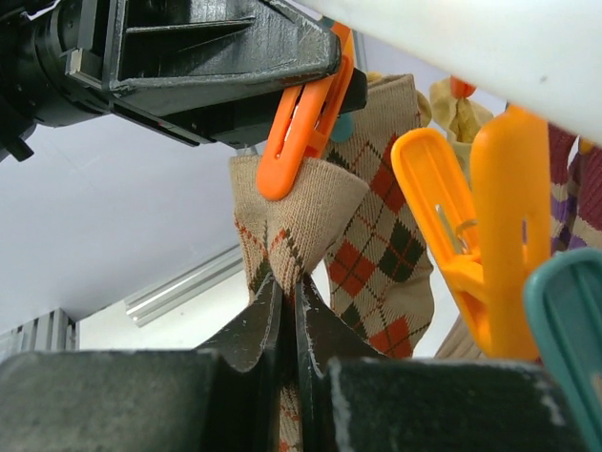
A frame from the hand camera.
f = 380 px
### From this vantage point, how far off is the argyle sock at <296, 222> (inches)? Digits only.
5.0

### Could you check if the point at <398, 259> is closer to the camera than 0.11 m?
nope

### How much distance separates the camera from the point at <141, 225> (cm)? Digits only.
72.3

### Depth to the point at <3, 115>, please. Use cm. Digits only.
20.6

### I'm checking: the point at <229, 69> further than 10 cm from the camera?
yep

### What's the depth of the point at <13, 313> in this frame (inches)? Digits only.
27.4

